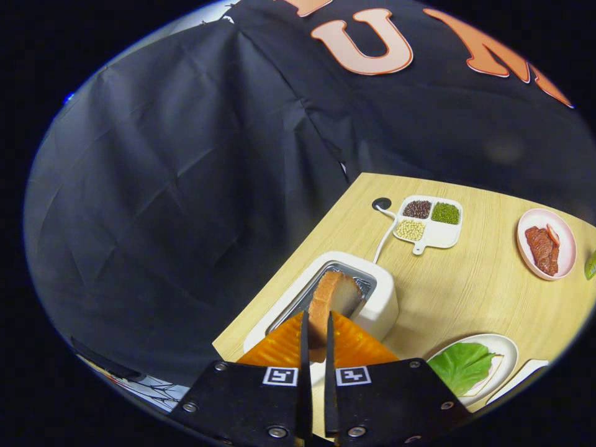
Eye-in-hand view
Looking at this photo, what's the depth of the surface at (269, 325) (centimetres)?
23.8 centimetres.
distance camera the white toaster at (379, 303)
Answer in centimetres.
19.5 centimetres.
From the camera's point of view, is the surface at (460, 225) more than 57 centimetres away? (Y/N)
N.
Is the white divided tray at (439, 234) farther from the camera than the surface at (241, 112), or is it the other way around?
The surface at (241, 112).
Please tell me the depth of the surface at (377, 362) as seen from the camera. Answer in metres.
0.069 metres.
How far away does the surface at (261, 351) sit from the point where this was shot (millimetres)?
84 millimetres.
